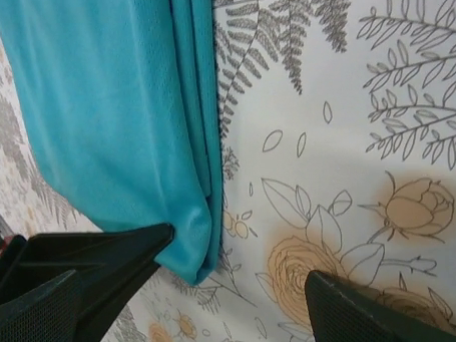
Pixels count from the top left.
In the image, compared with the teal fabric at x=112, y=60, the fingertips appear lower.
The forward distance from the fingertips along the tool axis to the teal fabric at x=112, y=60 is 10.1 cm.
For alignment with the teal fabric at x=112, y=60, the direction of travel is left.
